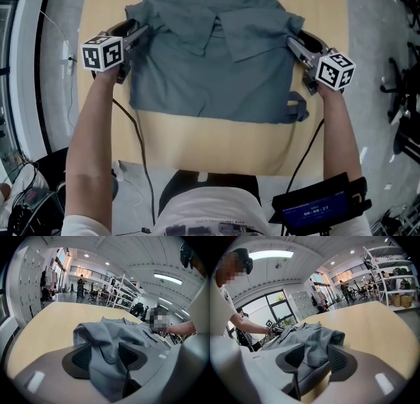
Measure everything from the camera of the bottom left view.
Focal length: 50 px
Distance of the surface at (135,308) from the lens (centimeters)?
Depth: 243.1 centimeters.
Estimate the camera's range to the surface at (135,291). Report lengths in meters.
About 2.639 meters from the camera.
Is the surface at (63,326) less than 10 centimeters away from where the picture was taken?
No.
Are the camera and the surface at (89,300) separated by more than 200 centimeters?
Yes.
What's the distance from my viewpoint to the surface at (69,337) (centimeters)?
Approximately 15.1 centimeters.
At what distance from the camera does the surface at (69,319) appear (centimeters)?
23.7 centimeters or so.
